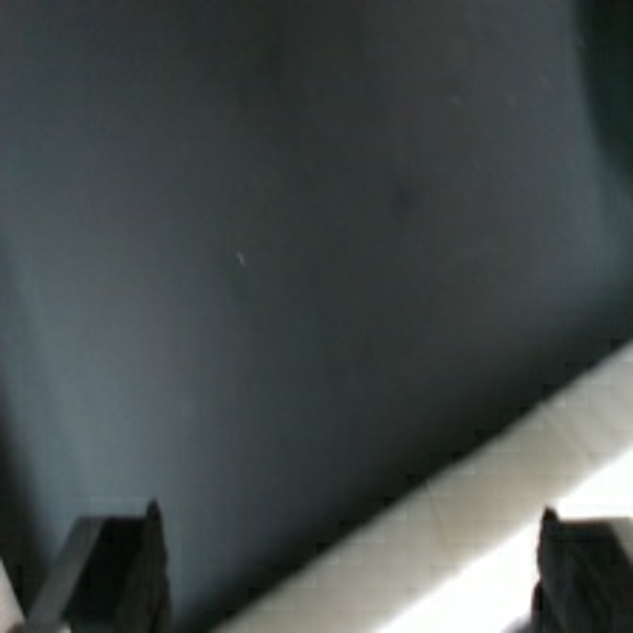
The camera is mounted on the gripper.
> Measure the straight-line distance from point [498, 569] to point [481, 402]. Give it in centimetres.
Approximately 3.5 cm
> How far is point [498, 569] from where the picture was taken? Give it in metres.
Approximately 0.160 m
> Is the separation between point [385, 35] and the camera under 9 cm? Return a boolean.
False
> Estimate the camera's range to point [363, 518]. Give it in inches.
Approximately 6.9 in
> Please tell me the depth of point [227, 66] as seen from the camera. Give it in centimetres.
Approximately 14.1 cm
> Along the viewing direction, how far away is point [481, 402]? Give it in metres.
Approximately 0.174 m
